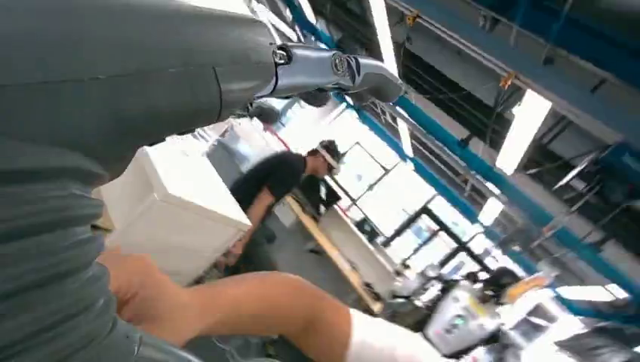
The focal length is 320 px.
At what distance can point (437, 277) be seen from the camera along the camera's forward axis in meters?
1.721

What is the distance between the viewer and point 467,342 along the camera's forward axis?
153.0 cm
